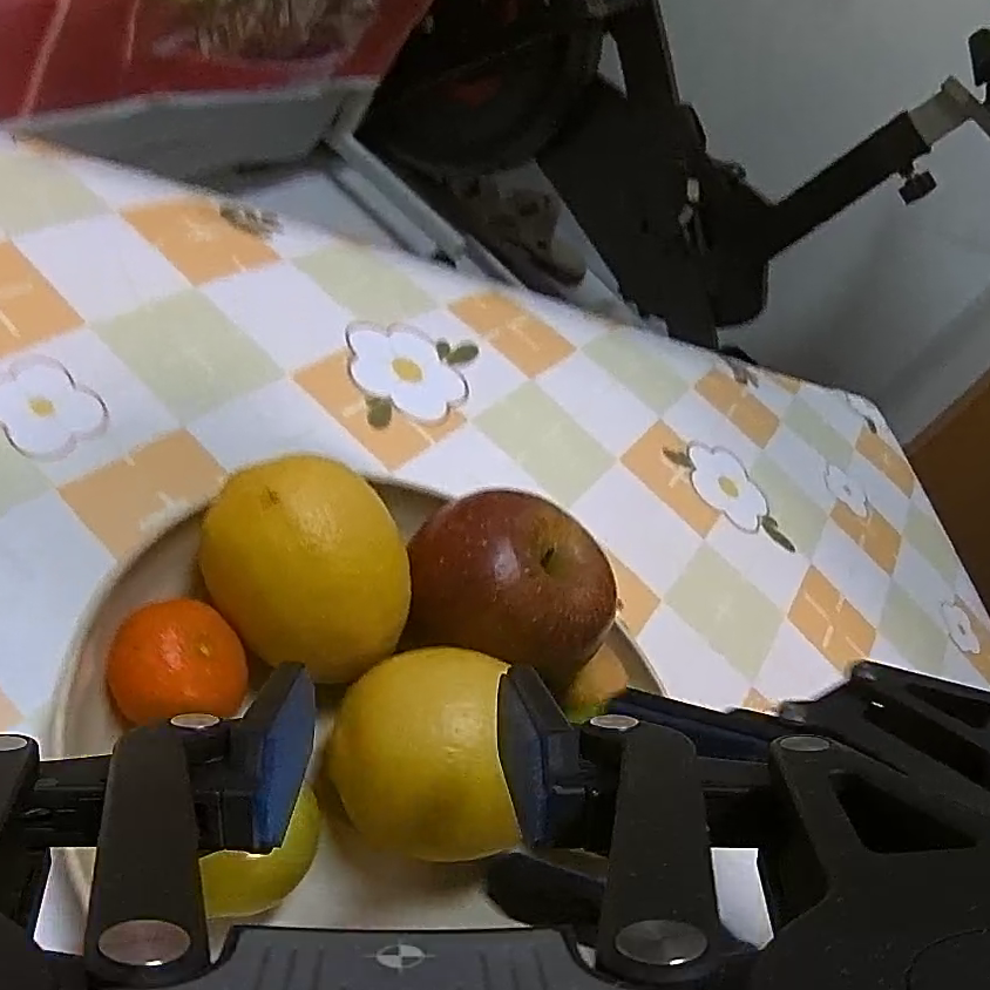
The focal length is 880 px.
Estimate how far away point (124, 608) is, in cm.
22.0
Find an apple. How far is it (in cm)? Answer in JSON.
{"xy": [514, 582], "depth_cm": 24.0}
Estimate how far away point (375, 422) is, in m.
0.341
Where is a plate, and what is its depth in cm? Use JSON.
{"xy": [351, 888], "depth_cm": 21.8}
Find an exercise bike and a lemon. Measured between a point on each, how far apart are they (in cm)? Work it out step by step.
Exercise bike: at (501, 83), depth ≈ 121.6 cm
Lemon: at (299, 544), depth ≈ 21.8 cm
Offset in the image plane ≈ 63.1 cm
Depth offset = 121.6 - 21.8 = 99.8 cm
Total distance = √(offset in the image plane² + depth offset²) = √(63.1² + 99.8²) = 118.1 cm
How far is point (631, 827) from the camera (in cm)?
8.0
